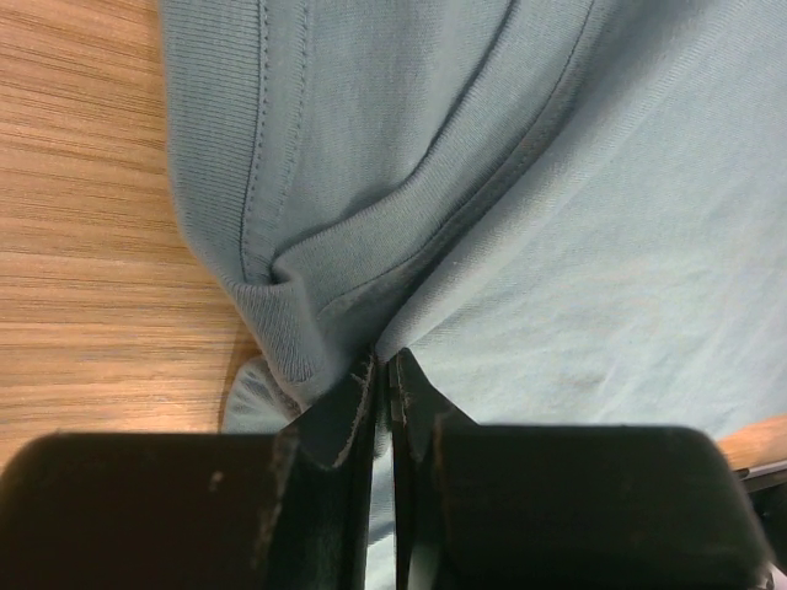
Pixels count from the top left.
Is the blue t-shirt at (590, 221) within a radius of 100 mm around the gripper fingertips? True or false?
true

